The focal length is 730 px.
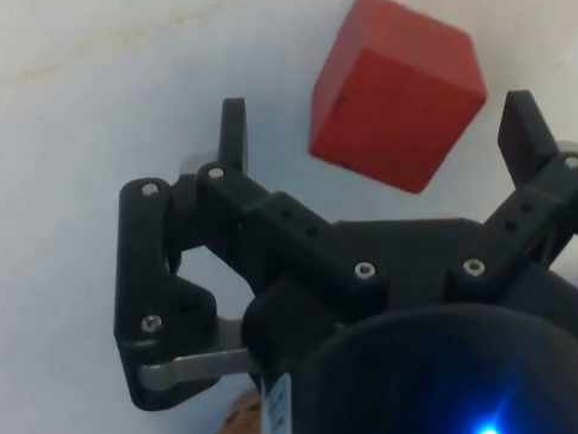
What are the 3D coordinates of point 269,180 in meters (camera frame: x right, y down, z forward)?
(-0.009, -0.017, 0.342)

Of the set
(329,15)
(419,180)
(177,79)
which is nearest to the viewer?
(419,180)

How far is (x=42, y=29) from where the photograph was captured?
0.30 metres

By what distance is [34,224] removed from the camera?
0.37 meters

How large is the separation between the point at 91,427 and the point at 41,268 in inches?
5.61

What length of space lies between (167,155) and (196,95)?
36 millimetres

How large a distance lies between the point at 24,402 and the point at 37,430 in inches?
1.22

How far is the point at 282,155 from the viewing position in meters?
0.33

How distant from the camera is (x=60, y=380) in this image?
44.9 centimetres

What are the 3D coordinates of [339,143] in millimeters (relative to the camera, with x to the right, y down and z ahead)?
(18, -26, 261)

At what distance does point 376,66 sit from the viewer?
0.789 ft

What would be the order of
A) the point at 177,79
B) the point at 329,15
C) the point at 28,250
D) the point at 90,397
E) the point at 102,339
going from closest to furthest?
the point at 329,15 → the point at 177,79 → the point at 28,250 → the point at 102,339 → the point at 90,397

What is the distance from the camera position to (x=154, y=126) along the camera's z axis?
0.33m

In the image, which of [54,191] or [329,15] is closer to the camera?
[329,15]

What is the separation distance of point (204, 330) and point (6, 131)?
224mm

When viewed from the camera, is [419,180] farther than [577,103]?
No

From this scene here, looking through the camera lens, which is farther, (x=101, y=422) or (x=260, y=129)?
(x=101, y=422)

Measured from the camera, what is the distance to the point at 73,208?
36.1cm

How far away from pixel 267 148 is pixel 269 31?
0.186 feet

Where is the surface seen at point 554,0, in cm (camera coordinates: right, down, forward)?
(10.1, -8.2, 28.0)

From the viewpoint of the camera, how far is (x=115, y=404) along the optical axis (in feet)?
1.51

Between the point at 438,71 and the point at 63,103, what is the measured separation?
0.17 m

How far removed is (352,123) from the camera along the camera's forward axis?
25.5 centimetres
